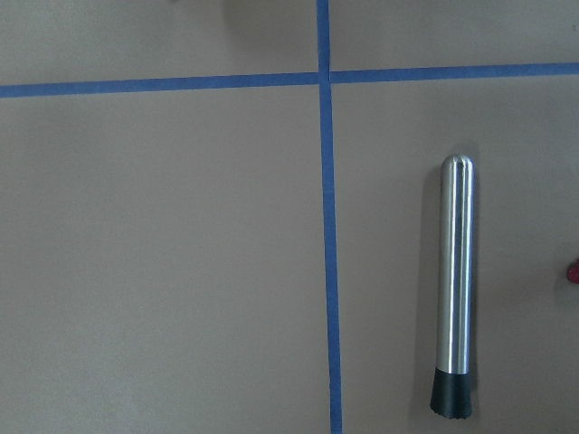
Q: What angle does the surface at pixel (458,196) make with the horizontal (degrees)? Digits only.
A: 5
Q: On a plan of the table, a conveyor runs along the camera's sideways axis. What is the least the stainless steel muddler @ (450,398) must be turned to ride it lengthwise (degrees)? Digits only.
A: 88
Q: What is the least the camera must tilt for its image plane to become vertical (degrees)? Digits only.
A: 87
